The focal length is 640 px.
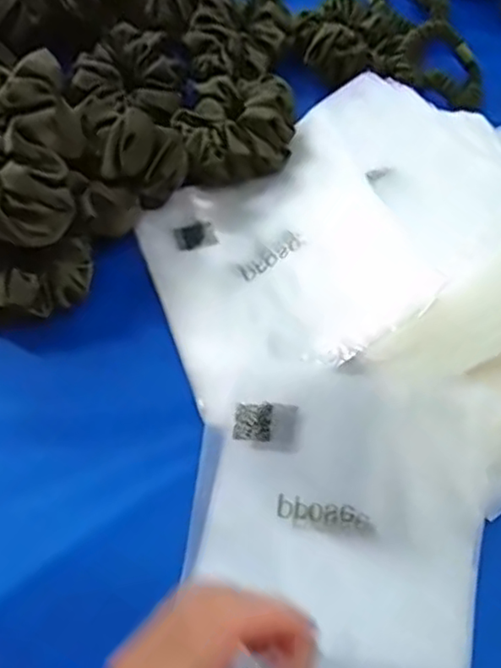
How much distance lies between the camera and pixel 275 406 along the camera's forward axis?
0.35 metres

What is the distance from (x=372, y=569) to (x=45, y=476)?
186mm

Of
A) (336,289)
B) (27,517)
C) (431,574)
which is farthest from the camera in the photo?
(336,289)

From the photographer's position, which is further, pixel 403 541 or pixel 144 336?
pixel 144 336

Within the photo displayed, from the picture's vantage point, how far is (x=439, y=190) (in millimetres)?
400

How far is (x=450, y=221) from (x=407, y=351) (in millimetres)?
98

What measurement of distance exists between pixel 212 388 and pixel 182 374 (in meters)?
0.03

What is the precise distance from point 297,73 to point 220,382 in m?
0.26

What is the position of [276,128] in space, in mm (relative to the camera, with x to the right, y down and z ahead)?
(18, -127, 428)

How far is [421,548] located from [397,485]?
0.111ft

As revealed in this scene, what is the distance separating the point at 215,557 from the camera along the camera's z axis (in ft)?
1.04

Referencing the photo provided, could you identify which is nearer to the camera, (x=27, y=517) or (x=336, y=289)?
(x=27, y=517)

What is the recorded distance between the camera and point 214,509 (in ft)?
1.08

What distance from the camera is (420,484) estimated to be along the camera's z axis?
0.32 meters

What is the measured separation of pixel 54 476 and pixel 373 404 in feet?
0.59

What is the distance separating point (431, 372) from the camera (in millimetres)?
330

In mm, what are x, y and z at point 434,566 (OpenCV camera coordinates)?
(92, 115, 300)

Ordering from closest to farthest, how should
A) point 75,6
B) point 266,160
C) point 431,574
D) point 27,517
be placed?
point 431,574 < point 27,517 < point 266,160 < point 75,6

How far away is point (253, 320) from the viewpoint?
0.39 meters

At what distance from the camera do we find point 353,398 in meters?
0.34

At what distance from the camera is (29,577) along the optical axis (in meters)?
0.32

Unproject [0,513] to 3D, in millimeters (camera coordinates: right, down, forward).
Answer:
(-134, 97, 343)

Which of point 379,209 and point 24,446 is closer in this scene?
point 24,446
